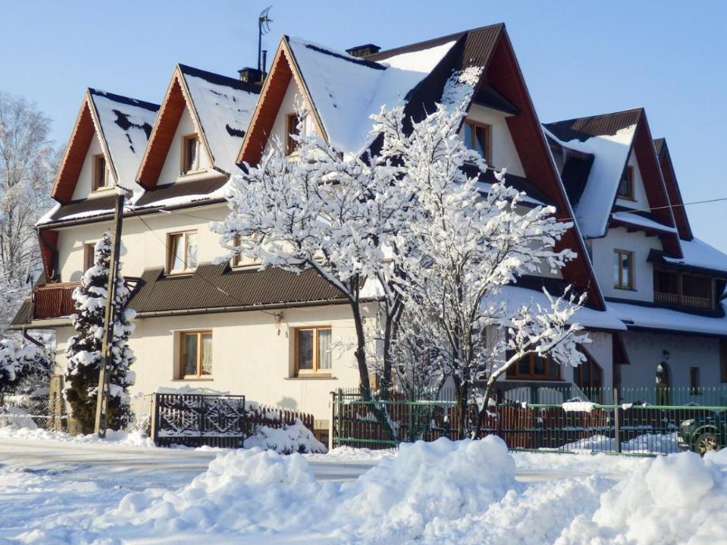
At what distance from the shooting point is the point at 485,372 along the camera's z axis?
22535 mm

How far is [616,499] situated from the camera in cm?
894

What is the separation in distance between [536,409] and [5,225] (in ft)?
107

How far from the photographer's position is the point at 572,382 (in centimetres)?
2906

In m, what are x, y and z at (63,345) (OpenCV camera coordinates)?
(-9.72, 2.37, 34.15)

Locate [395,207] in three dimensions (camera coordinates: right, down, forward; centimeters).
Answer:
(71, -144, 2329)

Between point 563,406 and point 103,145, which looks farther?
point 103,145

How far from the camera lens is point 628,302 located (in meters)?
32.7

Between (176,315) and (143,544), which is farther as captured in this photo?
(176,315)

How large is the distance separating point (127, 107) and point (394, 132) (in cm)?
1502

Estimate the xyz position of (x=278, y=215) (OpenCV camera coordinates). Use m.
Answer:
(-1.84, -1.23, 22.74)

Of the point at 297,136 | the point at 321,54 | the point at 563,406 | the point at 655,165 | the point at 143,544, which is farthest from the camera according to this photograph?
the point at 655,165

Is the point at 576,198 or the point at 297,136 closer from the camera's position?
the point at 297,136

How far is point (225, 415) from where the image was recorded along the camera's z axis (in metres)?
25.2

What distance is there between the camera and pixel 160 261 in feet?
104

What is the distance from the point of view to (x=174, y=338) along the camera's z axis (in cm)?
3069

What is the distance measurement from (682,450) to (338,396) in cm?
763

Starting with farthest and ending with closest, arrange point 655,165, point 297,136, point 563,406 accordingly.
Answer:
point 655,165 > point 297,136 > point 563,406

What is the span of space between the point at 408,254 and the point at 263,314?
639cm

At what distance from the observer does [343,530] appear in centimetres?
980

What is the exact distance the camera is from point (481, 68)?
28.1 m

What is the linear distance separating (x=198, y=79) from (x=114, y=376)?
10.0m

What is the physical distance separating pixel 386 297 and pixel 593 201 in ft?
35.8
